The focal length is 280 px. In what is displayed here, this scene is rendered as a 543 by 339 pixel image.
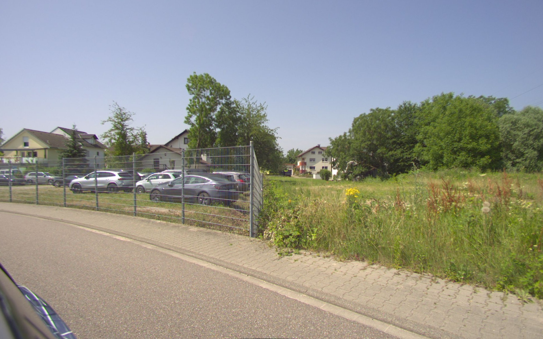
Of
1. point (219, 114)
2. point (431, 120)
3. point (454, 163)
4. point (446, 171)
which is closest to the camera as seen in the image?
point (446, 171)

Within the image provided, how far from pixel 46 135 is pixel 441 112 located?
7056 centimetres

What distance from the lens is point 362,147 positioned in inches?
1645

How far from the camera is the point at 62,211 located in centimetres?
1090

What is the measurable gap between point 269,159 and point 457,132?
25024 mm

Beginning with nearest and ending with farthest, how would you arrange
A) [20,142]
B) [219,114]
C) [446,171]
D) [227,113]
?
[446,171] < [219,114] < [227,113] < [20,142]

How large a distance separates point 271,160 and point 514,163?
31214mm

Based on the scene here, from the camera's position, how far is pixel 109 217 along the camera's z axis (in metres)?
9.15

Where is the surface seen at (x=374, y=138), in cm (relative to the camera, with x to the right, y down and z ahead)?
(1577, -428, 4162)

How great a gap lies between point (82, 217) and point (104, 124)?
3884 cm

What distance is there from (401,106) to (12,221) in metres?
45.5

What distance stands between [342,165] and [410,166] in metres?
9.99

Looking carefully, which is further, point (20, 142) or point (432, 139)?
point (20, 142)

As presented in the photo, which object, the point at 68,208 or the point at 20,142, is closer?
the point at 68,208

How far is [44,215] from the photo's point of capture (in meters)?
9.96

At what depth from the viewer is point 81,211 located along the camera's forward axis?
10.6 m

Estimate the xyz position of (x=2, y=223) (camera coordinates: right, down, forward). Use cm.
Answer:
(-810, 164, 862)

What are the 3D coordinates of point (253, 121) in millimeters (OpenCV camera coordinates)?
(-2346, -7631, 46737)

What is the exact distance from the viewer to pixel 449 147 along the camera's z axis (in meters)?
32.9

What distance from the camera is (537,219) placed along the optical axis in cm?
369

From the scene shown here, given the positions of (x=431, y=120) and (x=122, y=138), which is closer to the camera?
(x=431, y=120)

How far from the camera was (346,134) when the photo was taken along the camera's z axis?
149 ft

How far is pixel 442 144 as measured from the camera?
33430 mm
